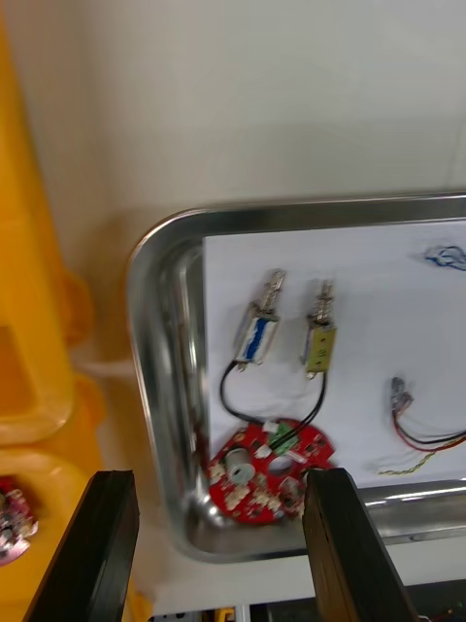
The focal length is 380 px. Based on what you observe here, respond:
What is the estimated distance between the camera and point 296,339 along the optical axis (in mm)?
223

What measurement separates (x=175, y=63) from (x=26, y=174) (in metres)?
0.078

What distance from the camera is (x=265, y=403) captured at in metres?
0.243

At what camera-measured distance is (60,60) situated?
0.506ft

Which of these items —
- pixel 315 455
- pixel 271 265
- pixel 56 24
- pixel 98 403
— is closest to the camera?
pixel 56 24

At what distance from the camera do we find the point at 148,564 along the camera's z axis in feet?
1.051

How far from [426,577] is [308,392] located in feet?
0.957

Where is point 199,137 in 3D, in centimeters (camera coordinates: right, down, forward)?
(-1.1, -7.4, 17.1)

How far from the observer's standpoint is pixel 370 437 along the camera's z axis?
0.267 m

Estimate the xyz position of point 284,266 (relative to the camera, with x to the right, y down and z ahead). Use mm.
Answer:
(32, -18, 201)

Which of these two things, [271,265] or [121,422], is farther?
[121,422]

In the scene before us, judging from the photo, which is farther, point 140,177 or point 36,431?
point 140,177

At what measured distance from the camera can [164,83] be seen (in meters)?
0.160

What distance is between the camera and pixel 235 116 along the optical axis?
0.553 ft

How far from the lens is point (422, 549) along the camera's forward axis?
0.348 m

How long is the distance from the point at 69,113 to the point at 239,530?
0.287 meters

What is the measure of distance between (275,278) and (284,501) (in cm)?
17.4

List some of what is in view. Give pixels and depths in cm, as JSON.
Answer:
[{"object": "shiny metal tray", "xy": [161, 390], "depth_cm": 20.7}, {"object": "round red circuit board", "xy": [267, 467], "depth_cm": 26.1}]
